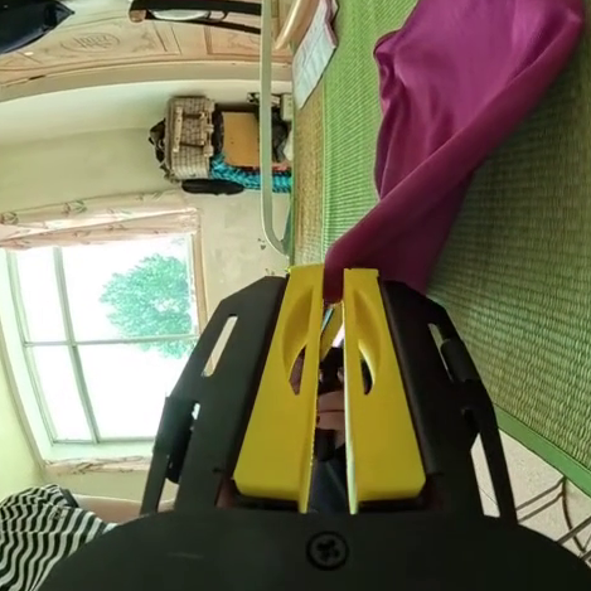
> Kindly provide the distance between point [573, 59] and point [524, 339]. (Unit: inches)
7.2 in
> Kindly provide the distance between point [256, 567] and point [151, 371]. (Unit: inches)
131.9 in
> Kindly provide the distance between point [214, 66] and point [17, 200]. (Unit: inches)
80.7 in
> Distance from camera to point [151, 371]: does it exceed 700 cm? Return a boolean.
false
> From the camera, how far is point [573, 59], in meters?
0.135 m
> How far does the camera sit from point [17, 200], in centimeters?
233.6 cm
